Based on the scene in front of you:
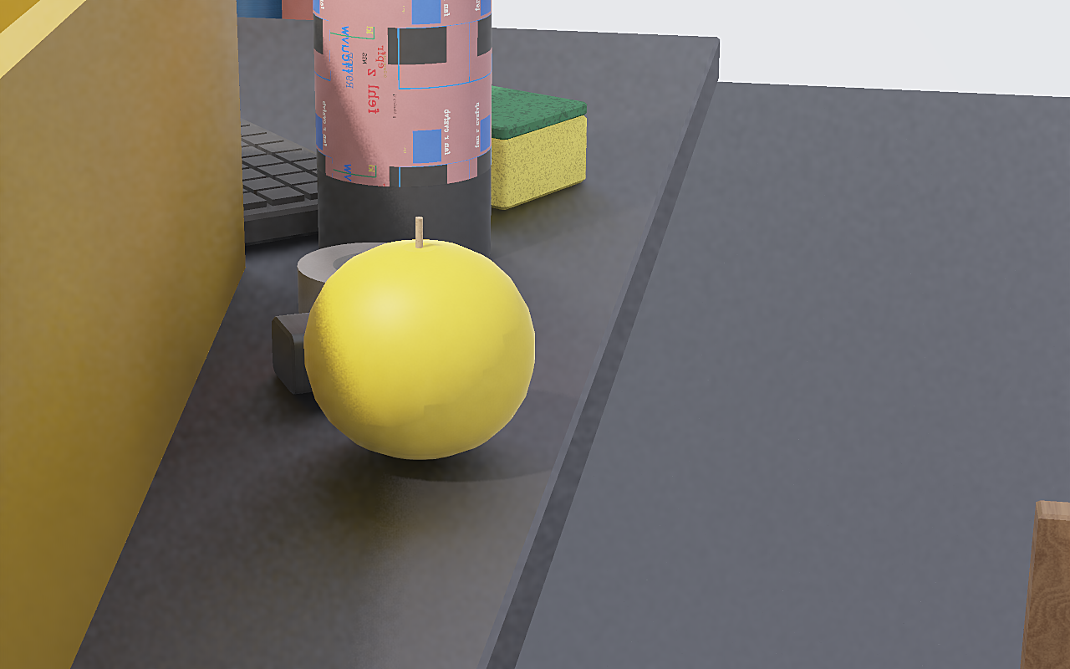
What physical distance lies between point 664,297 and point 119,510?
118.97 inches

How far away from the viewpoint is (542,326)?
862mm

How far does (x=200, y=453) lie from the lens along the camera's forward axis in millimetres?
733

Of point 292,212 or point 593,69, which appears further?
point 593,69

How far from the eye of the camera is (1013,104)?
5038 millimetres

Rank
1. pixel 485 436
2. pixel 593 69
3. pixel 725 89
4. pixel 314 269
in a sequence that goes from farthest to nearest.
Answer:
pixel 725 89, pixel 593 69, pixel 314 269, pixel 485 436

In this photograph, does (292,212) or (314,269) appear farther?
(292,212)

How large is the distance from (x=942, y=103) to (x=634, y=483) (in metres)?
2.413

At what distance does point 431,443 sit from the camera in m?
0.706

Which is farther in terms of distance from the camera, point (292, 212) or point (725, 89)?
point (725, 89)

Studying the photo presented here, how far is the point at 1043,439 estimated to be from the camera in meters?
3.066

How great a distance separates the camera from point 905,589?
260.5cm

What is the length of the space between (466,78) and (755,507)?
6.498ft

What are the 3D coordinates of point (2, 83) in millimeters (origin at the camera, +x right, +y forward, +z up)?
(-125, 506, 59)

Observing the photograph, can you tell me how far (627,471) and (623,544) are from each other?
0.782 ft

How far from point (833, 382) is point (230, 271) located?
8.072 feet

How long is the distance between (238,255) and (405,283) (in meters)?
0.228

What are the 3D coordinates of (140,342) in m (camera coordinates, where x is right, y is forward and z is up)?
(-0.125, 0.686, -0.003)

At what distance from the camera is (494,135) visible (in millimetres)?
1009

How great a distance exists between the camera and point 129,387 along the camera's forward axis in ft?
2.198

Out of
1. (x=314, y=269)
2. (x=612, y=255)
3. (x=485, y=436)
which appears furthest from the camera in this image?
(x=612, y=255)

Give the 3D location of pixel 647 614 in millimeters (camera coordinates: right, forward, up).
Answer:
(132, 2534, -328)

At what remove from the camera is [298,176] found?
1.008 m
